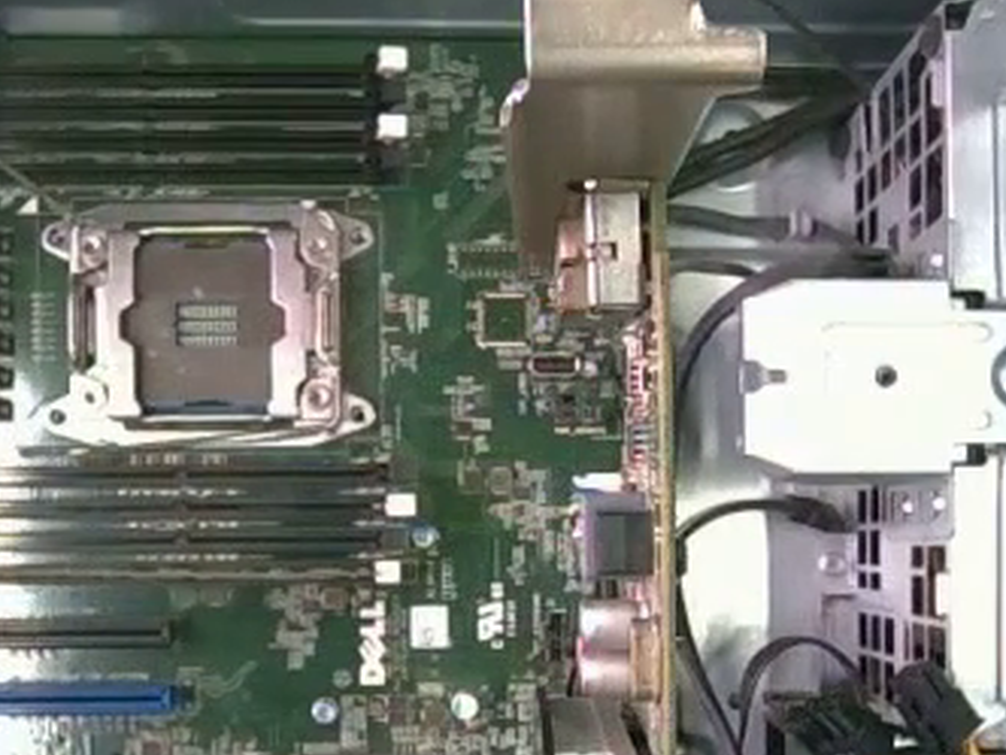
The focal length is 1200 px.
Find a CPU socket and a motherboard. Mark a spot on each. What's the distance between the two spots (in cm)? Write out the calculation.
CPU socket: at (201, 298), depth ≈ 37.1 cm
Motherboard: at (186, 486), depth ≈ 37.1 cm
Gap across the image ≈ 5.9 cm
Depth gap = 37.1 - 37.1 = 0.0 cm
Straight-line distance = √(gap across the image² + depth gap²) = √(5.9² + 0.0²) = 5.9 cm
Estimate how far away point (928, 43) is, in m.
0.314
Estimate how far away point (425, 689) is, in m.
0.376
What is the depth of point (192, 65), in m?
0.370
